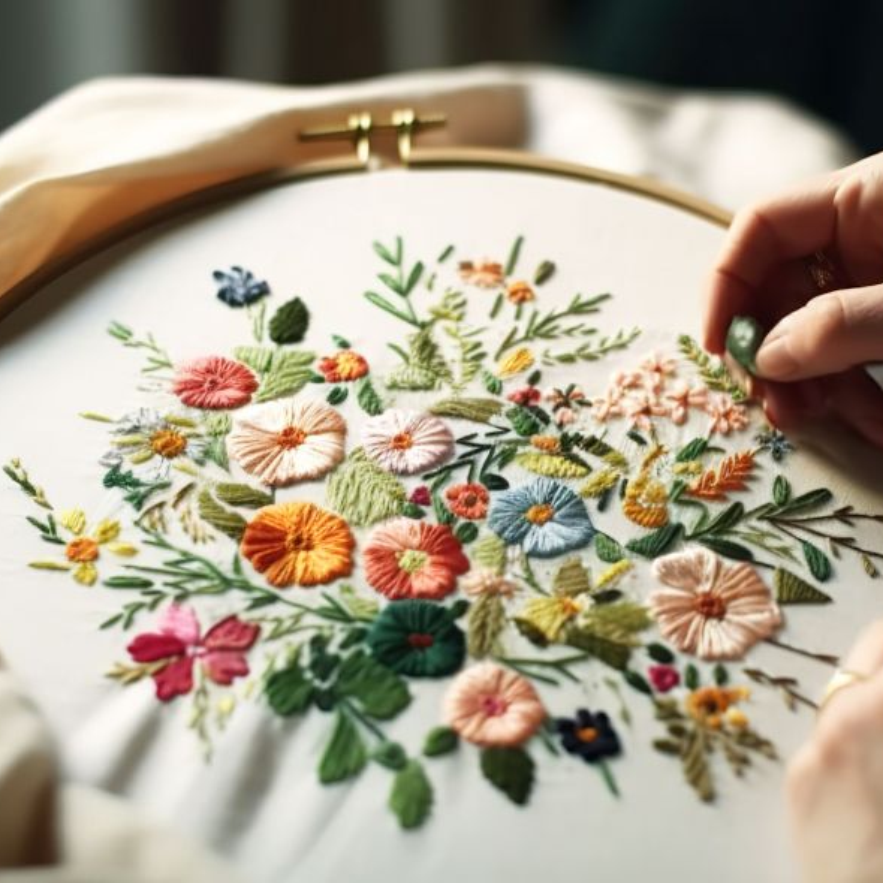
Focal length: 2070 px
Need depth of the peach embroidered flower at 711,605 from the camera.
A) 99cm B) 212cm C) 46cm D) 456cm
C)
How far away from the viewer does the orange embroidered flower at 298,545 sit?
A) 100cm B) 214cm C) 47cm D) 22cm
C)
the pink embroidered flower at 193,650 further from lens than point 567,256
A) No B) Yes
A)
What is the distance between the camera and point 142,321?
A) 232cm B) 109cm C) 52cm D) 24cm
C)
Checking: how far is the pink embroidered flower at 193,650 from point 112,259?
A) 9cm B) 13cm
B)
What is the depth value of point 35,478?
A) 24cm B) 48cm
B)
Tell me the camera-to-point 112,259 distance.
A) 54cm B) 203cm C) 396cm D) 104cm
A)
